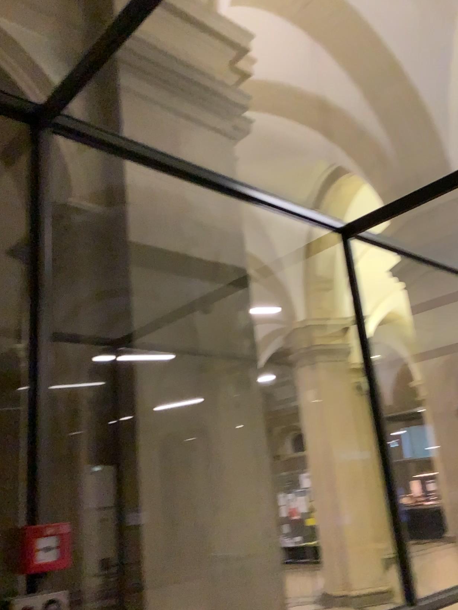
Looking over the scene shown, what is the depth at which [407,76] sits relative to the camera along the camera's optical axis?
2.38 m

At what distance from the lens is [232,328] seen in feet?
10.5

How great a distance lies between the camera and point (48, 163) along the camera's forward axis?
323cm

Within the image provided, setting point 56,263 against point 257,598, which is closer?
point 257,598

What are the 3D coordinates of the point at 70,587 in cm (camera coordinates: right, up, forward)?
(-61, -108, 230)

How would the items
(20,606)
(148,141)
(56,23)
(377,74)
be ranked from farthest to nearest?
1. (148,141)
2. (377,74)
3. (56,23)
4. (20,606)

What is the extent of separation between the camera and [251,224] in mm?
3465

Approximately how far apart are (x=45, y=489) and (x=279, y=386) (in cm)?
126

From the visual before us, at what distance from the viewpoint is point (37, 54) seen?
208cm

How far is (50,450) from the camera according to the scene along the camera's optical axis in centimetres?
278

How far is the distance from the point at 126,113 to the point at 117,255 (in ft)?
2.56

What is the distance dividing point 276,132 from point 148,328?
1133 millimetres

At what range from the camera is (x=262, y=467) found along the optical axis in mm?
3001

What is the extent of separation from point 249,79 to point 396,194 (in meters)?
1.38

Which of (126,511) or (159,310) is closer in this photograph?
(126,511)

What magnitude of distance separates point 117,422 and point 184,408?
32 cm

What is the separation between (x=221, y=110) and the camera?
250cm

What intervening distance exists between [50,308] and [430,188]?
2.11 meters

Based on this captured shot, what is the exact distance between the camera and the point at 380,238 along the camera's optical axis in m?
3.74

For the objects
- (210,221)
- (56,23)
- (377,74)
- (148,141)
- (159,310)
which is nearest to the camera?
(56,23)

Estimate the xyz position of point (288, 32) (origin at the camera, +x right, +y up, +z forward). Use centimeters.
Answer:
(21, 96, 208)

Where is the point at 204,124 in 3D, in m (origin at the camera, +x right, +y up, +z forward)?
(-0.11, 0.78, 2.56)
